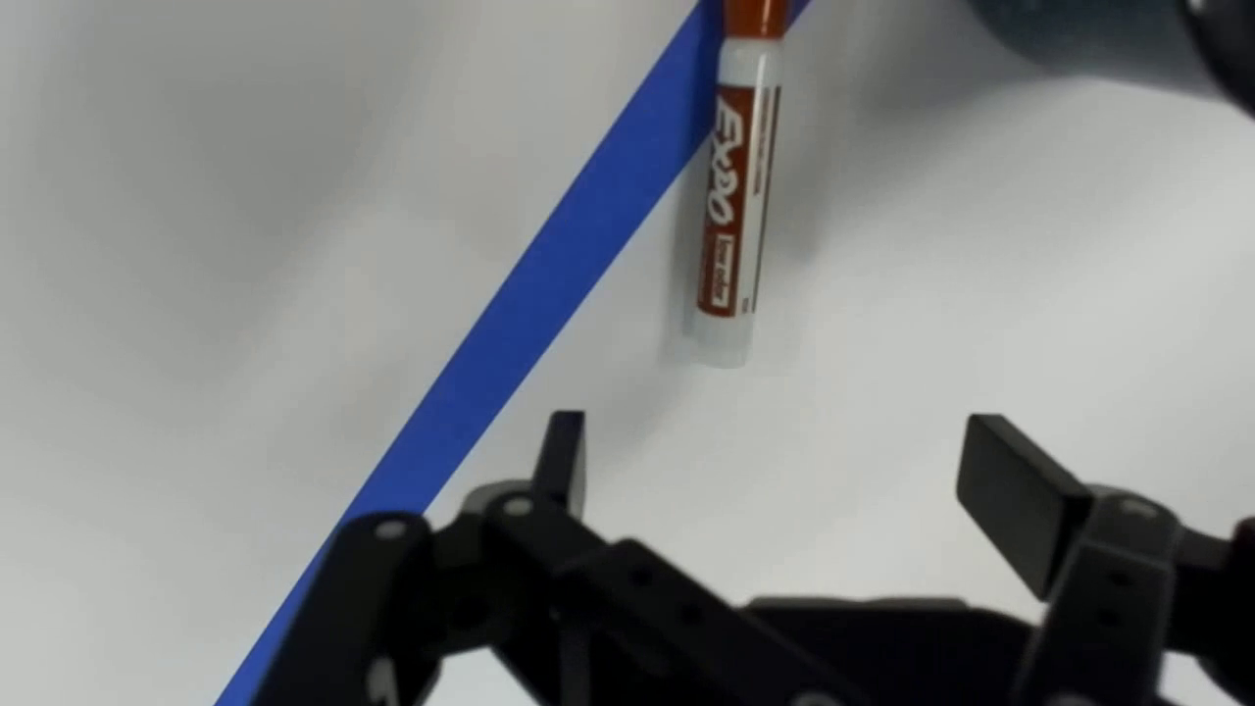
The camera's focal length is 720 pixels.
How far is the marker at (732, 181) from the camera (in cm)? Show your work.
Physical size: about 1.7 cm
Edges: (709, 179), (768, 185)
Size in the image = sqrt((768 - 709)^2 + (185 - 179)^2) = 59 px
Depth = focal length * physical size / size in the image = 720 * 1.7 / 59 = 20.7 cm
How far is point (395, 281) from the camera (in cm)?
23.1
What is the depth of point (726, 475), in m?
0.266
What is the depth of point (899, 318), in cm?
23.9
